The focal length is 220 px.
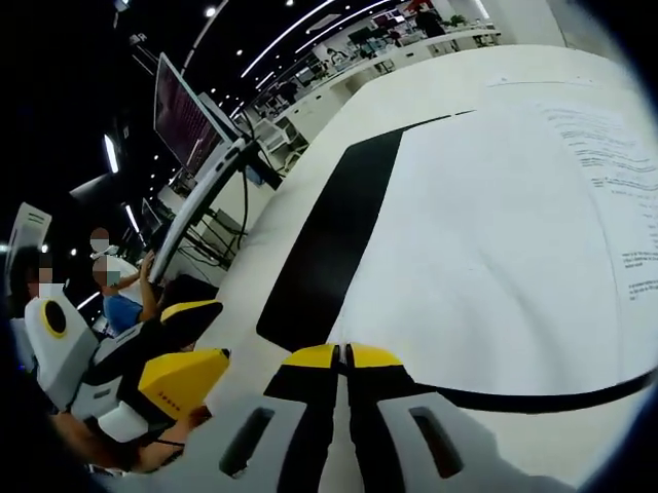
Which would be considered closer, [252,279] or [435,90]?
[252,279]

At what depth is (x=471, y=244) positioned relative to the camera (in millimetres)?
119

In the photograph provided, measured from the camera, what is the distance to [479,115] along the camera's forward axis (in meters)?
0.180

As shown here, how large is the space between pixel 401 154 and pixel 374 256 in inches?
5.65

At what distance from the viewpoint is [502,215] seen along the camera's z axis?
0.369 ft

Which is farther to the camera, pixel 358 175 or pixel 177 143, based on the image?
pixel 177 143

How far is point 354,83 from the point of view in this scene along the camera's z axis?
2.315m

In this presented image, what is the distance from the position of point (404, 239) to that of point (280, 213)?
0.794 ft

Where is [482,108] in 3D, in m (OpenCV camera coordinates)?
(0.194, -0.192, 0.193)

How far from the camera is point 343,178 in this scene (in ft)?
0.925

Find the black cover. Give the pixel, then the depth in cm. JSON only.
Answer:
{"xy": [335, 248], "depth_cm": 20.6}

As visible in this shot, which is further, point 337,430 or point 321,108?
point 321,108

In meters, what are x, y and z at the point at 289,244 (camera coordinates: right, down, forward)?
(-0.060, -0.009, 0.264)

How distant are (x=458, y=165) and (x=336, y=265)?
14.4 centimetres

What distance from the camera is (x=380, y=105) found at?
0.410 metres

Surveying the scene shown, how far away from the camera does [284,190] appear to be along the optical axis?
1.315 feet

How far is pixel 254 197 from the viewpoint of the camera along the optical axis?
1.787 m

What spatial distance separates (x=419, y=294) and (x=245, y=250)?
0.310 metres
